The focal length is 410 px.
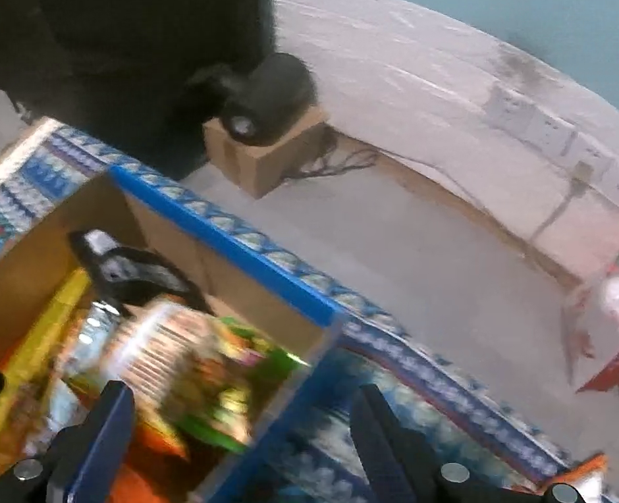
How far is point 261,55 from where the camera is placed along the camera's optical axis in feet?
2.846

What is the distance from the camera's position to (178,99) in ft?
2.495

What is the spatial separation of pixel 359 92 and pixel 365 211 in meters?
0.264

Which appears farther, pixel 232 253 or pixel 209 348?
pixel 232 253

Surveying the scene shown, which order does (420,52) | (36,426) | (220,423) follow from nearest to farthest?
1. (220,423)
2. (36,426)
3. (420,52)

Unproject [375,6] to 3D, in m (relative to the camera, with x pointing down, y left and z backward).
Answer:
(-0.466, -0.142, -0.669)

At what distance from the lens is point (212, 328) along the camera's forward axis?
0.634ft

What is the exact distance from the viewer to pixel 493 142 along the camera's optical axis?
0.727m

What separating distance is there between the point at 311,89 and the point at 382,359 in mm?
760

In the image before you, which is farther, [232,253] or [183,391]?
[232,253]

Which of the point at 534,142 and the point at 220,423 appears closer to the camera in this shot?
the point at 220,423

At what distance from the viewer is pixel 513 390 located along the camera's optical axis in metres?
0.678

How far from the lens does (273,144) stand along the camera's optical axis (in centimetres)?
83.3

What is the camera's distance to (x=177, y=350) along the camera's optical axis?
6.78 inches

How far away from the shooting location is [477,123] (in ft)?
2.368

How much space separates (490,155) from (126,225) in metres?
0.698

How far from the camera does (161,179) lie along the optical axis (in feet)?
1.371

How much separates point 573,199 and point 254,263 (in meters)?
0.717

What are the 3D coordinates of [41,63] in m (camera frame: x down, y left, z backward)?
(-0.332, 0.427, -0.518)

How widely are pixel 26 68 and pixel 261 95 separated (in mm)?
459

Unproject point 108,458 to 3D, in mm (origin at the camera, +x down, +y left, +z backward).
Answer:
(49, 46, -78)

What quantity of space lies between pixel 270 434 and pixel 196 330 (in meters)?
0.068

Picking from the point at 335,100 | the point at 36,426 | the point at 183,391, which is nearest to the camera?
the point at 183,391
